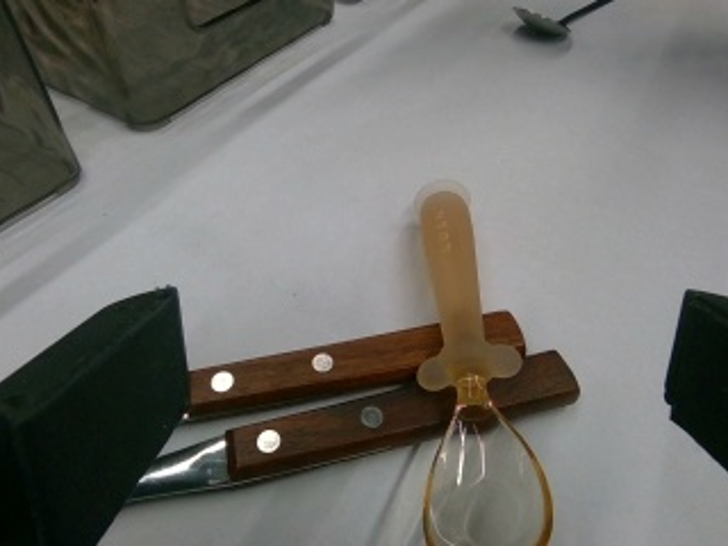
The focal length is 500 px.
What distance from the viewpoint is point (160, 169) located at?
0.660 ft

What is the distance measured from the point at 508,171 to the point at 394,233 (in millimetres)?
66

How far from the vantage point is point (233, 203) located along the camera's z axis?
19.1 centimetres

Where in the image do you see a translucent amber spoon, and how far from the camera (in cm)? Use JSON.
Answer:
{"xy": [462, 342], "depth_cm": 13.4}

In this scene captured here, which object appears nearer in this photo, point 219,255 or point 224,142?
point 219,255

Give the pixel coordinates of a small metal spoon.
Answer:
[544,19]

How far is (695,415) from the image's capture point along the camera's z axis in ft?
0.24

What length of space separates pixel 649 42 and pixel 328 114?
0.23 metres

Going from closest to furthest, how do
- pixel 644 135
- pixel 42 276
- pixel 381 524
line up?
pixel 381 524
pixel 42 276
pixel 644 135

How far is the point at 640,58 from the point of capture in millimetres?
298

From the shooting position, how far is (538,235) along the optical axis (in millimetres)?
192

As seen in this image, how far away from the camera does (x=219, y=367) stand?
0.451 ft

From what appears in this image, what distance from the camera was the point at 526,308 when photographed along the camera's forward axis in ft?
0.55

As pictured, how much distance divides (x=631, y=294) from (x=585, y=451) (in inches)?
2.64

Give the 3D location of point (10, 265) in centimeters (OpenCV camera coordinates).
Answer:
(-11.6, -0.3, 16.6)

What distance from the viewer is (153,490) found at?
0.393ft

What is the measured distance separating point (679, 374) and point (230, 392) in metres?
0.10

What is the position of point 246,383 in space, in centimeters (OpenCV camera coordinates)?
(-3.2, 3.0, 13.5)

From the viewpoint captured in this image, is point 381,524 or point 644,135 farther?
point 644,135
